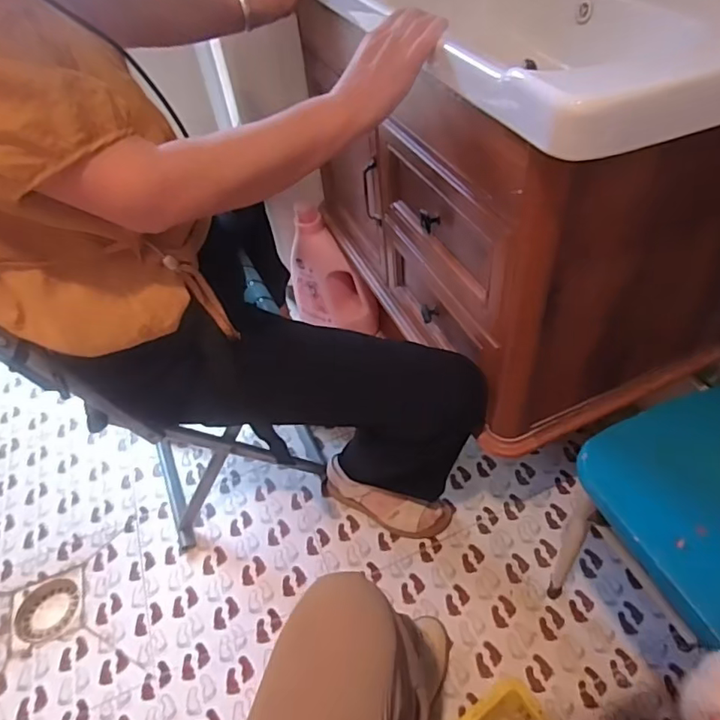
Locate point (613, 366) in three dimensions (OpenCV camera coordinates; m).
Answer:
(0.364, 0.010, 0.731)

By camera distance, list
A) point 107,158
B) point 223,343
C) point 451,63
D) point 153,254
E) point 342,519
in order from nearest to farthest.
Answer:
point 107,158, point 451,63, point 153,254, point 223,343, point 342,519

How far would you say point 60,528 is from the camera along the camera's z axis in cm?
110.6

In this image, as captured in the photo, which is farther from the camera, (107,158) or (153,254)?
(153,254)

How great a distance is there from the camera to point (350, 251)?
111.8 centimetres

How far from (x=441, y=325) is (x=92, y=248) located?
0.477 m

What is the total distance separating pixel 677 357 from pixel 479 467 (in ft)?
1.469

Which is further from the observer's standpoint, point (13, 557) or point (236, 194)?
point (13, 557)

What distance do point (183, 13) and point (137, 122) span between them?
0.329m

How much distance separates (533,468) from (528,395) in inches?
17.68

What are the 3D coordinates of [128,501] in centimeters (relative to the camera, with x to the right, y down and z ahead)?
(-46.2, 28.5, 112.4)

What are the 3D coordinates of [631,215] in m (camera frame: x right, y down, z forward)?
(0.281, -0.150, 0.522)

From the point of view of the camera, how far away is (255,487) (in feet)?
3.657

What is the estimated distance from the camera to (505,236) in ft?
1.753

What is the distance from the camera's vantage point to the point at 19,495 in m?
1.173

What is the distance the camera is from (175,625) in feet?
3.102

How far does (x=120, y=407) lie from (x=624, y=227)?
64.4 centimetres

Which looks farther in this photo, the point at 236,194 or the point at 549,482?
the point at 549,482

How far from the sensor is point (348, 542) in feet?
3.321

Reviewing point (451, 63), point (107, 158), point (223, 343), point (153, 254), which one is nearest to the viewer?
point (107, 158)

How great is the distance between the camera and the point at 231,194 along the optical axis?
0.517 metres

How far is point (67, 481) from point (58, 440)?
0.139 meters

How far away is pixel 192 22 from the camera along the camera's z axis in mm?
765
